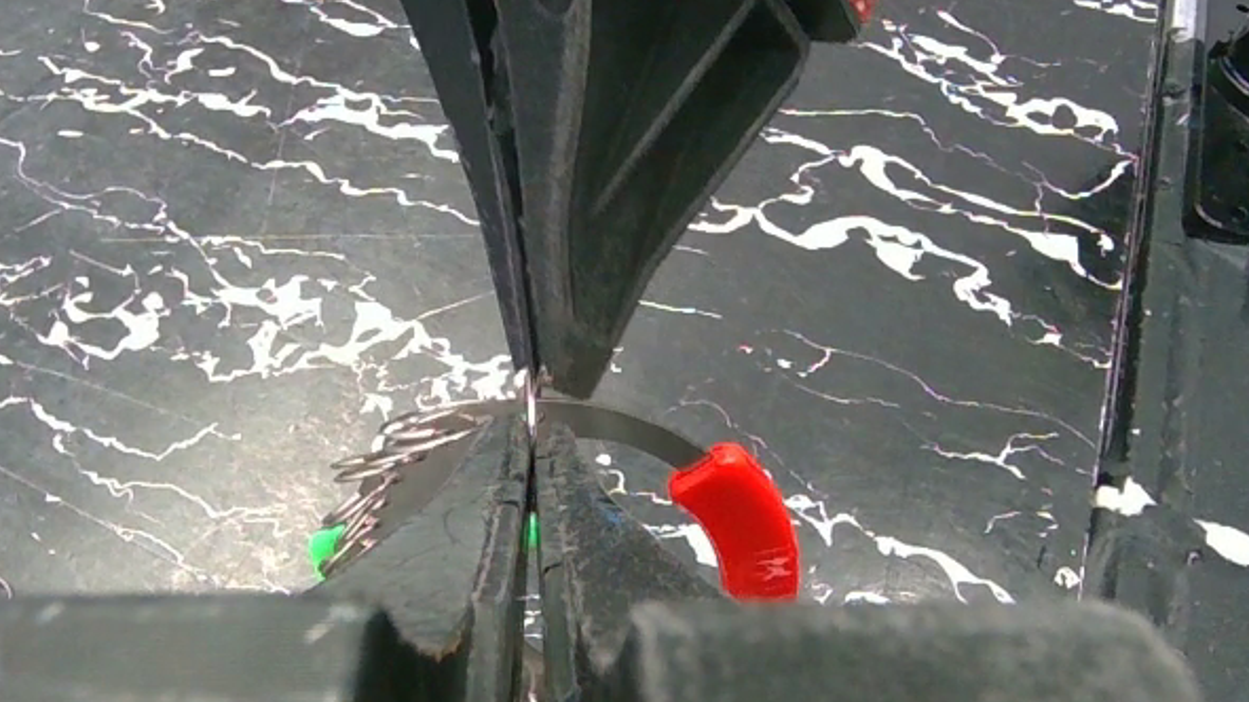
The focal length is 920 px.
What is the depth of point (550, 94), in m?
0.139
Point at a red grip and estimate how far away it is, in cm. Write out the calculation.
Location: (721, 489)
Opposite edges: (713, 547), (783, 504)
Size in pixels = √((783 − 713)² + (547 − 504)²) = 82 px
Real size ≈ 1.6 cm
Distance = focal length × real size ÷ size in pixels = 920 × 1.6 ÷ 82 = 18.0 cm
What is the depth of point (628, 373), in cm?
31.3
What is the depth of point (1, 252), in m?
0.346
